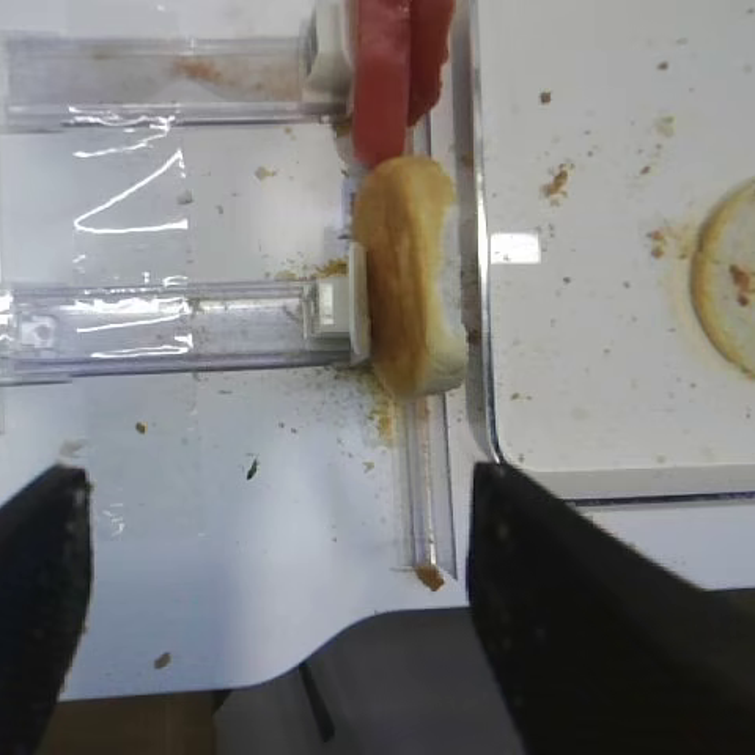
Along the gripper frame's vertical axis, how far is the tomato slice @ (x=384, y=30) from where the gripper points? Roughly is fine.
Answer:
up by 0.07 metres
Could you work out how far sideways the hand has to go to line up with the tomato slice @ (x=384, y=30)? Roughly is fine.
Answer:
right by 0.04 metres
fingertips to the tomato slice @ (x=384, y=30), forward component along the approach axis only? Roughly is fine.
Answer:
around 0.17 metres
